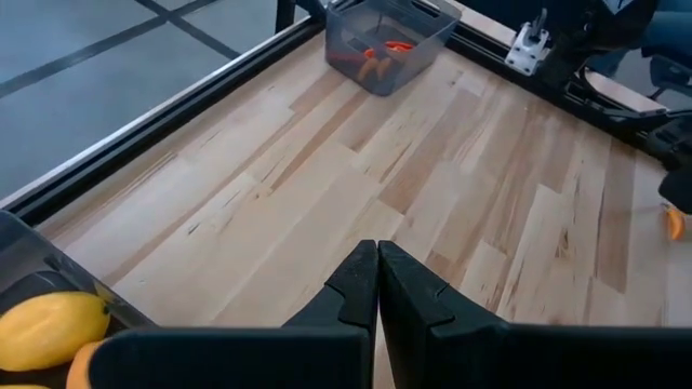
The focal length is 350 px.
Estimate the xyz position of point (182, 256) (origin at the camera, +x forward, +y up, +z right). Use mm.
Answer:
(329, -56, -157)

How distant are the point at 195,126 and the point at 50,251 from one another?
7.82 inches

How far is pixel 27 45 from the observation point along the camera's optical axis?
1.61 metres

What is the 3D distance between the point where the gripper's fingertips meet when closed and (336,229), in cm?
27.1

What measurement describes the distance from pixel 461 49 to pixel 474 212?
34.6cm

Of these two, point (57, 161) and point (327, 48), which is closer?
point (327, 48)

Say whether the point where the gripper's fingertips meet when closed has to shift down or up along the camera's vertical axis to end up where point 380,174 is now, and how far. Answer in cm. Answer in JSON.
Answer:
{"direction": "up", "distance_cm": 4.7}

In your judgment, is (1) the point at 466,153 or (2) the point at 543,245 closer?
(2) the point at 543,245

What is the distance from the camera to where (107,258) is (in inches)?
12.37

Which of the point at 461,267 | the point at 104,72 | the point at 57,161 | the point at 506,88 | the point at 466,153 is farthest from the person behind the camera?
the point at 104,72

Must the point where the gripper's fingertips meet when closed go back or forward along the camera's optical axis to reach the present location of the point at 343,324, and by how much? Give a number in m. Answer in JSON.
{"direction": "back", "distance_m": 0.051}

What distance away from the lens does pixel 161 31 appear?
185.0 cm

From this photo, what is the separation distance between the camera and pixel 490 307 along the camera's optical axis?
36.4 cm

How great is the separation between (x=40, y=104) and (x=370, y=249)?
1915mm

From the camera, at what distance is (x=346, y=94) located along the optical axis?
19.82 inches

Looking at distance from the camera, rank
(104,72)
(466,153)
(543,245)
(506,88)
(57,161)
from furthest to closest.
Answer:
(104,72) → (57,161) → (506,88) → (466,153) → (543,245)

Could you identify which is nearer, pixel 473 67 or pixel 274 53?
pixel 274 53

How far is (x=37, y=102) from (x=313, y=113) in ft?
5.32

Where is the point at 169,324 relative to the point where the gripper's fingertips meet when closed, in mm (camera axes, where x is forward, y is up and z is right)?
(186, -89, -162)

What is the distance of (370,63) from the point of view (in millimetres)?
484

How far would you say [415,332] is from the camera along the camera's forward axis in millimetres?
66

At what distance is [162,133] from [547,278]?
47.0 centimetres

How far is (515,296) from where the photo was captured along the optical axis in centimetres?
37.7

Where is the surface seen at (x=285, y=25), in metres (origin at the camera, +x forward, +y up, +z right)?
(0.606, 0.299, -0.108)

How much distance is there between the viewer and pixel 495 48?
63.2 centimetres

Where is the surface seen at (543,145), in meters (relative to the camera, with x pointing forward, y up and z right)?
(0.531, 0.079, 0.298)

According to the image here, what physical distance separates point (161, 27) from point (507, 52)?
1.90 m
